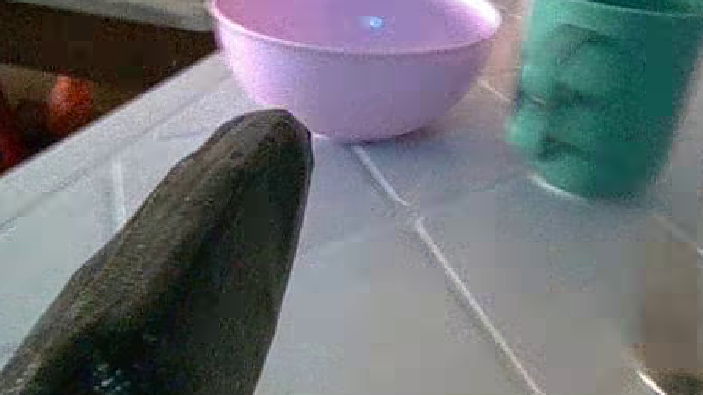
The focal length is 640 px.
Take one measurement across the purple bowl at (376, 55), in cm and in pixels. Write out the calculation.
Actual span ~ 12.4 cm
Edge pixels: (225, 55), (488, 55)
Span in the image = 488 - 225 = 263 px
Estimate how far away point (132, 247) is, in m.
0.064
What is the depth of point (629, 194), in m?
0.296
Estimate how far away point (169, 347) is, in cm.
6.0
